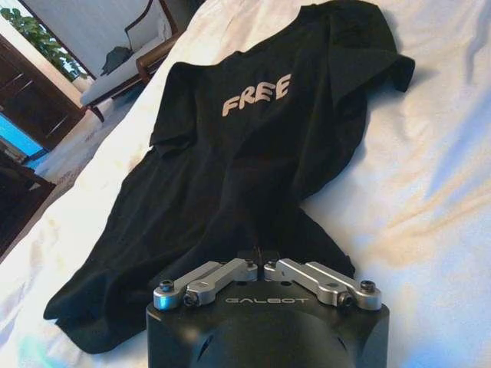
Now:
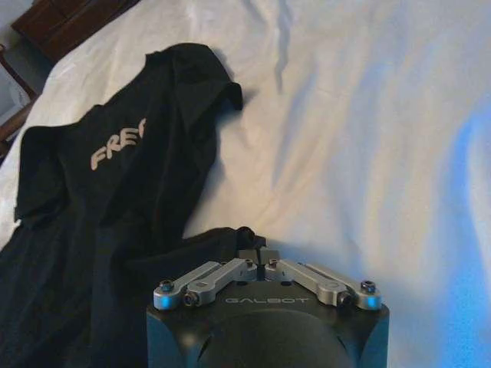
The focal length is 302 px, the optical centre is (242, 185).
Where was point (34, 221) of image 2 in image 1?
[165, 150]
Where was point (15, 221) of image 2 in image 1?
[150, 145]
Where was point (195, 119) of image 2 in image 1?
[348, 91]
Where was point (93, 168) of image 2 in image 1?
[224, 114]
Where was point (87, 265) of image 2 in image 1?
[205, 208]
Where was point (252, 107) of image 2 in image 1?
[421, 92]
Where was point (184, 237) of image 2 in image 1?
[305, 210]
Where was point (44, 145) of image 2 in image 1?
[184, 81]
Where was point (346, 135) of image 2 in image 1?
out of view
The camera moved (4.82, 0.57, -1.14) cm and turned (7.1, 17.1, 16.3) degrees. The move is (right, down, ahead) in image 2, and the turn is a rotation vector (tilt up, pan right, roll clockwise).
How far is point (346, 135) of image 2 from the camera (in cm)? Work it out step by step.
In image 1: out of view, so can't triangulate
Depth by eye ≈ 29.4 cm
